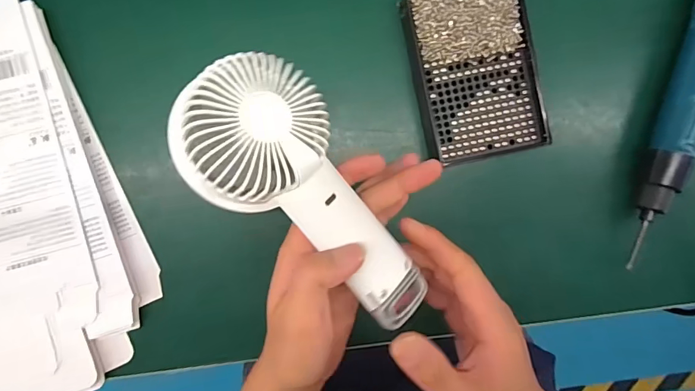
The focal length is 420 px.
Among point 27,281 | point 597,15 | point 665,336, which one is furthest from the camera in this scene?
point 665,336

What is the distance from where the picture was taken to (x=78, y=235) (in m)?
0.304

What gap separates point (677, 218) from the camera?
15.26 inches

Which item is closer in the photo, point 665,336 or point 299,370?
point 299,370

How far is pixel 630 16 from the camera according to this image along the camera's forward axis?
0.388 meters

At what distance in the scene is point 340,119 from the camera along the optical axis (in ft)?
1.147

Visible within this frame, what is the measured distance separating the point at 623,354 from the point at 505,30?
181.4 centimetres

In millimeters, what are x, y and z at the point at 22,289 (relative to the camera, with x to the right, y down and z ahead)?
(-244, 70, 300)

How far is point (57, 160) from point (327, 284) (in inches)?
9.12

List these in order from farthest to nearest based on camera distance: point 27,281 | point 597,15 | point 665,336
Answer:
point 665,336 > point 597,15 > point 27,281

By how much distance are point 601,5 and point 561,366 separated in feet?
5.992

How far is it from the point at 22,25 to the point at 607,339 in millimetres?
2028

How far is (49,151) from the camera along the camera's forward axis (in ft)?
0.980

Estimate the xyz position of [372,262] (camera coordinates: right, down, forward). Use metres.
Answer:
(0.013, 0.039, 0.249)

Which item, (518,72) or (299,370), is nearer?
(299,370)

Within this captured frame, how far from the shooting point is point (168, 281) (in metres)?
0.334

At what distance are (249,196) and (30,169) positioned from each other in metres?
0.191

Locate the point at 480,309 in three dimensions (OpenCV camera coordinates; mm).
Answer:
(76, 66, 256)

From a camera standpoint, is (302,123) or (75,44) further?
(75,44)

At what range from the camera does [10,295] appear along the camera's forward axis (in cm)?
30.0

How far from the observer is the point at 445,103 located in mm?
339

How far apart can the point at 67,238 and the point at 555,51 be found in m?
0.448

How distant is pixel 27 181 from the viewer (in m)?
0.294
